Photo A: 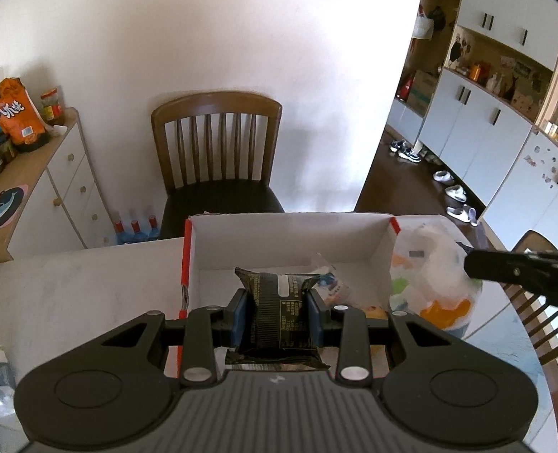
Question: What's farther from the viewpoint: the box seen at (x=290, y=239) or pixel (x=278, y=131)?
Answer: pixel (x=278, y=131)

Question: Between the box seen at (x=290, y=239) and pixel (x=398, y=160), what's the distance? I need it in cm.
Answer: 234.0

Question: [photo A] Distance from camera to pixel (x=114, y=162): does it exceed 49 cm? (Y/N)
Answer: Y.

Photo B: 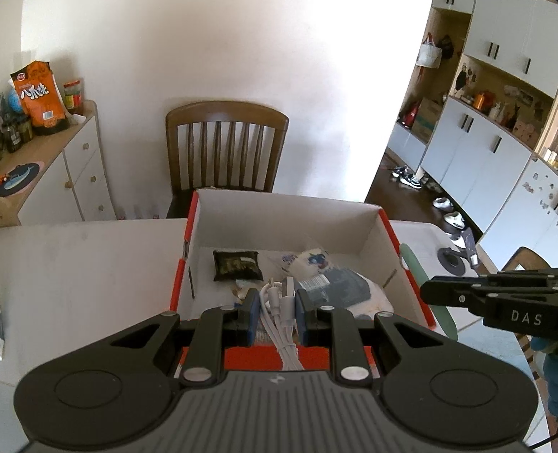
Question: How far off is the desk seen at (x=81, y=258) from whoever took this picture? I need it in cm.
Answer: 34.5

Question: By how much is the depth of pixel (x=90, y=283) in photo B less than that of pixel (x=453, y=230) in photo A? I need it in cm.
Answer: 20.7

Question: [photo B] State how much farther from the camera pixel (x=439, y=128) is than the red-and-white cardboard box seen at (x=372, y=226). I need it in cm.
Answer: 164.4

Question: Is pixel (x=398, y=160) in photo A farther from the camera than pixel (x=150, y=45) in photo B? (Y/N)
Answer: Y.

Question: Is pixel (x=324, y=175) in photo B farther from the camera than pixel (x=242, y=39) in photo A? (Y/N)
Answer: Y.

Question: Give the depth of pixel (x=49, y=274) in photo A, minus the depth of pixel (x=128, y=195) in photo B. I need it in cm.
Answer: -73.8

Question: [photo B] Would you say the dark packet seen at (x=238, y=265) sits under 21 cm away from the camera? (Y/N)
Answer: N.

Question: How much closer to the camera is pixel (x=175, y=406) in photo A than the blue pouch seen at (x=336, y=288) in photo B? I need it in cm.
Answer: 23.7

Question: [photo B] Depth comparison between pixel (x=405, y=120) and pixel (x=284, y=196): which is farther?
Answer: pixel (x=405, y=120)

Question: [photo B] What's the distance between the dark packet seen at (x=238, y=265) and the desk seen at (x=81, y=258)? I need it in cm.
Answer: 26.3

